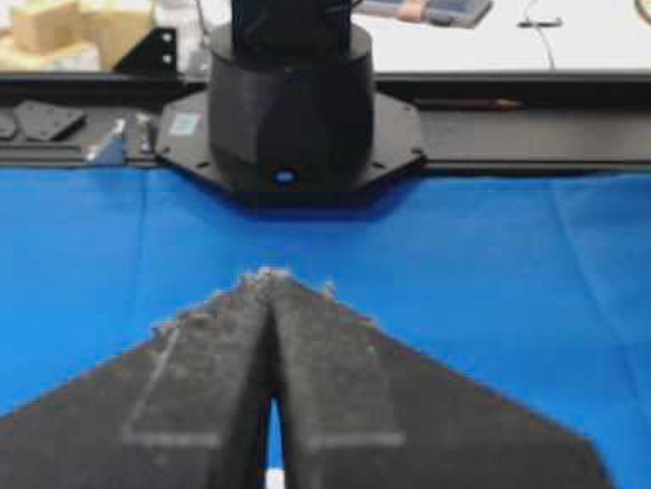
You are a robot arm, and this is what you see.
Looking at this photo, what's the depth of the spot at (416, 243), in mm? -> 727mm
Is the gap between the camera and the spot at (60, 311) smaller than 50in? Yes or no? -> yes
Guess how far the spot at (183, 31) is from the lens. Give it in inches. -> 41.5in
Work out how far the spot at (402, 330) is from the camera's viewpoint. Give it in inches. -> 25.3in
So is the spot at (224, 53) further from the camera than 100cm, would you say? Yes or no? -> no
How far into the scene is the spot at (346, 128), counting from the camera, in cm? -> 78.2cm
